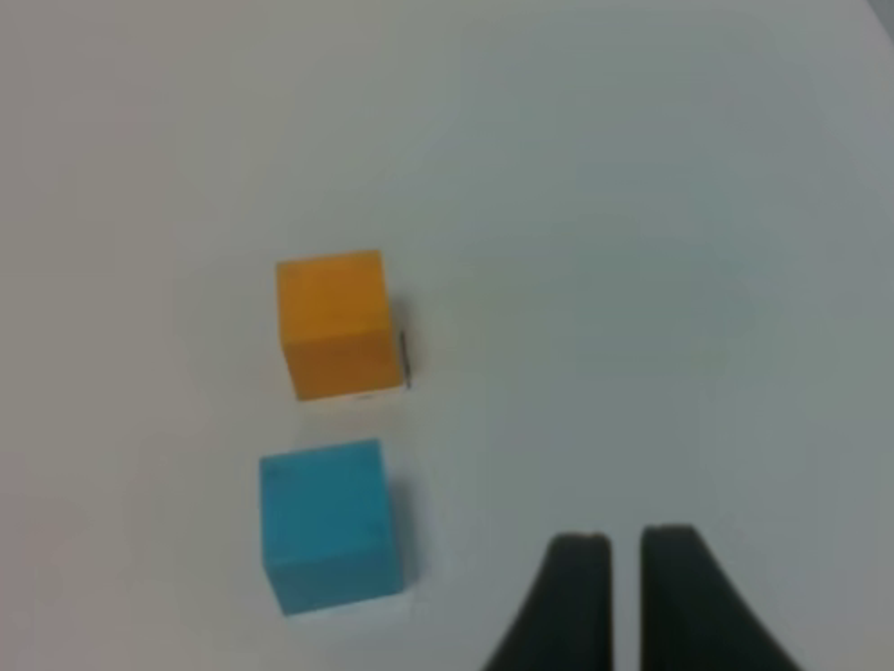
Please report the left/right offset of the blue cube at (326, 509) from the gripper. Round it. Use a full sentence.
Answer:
Measured sideways from the fingers, the position of the blue cube at (326, 509) is 8 cm to the left.
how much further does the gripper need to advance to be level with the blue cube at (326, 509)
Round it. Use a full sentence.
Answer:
The gripper's remaining advance to be level with the blue cube at (326, 509) is 21 cm.
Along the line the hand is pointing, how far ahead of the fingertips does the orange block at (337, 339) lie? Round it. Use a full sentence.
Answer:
Counting only the direction the gripper points, the orange block at (337, 339) is ahead of the jaw tips by 28 cm.
